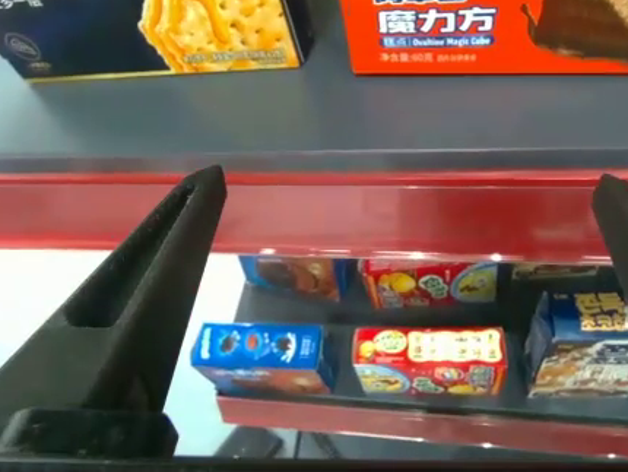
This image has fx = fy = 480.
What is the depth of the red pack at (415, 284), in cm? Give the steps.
Physical size ≈ 14.7 cm
Endpoints: (365, 284), (495, 284)
Apparent size = 495 - 365 = 130 px
Depth = focal length · physical size / apparent size = 480 · 14.7 / 130 = 54.3 cm
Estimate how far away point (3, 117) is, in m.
0.24
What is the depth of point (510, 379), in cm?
50.9
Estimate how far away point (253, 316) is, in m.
0.59
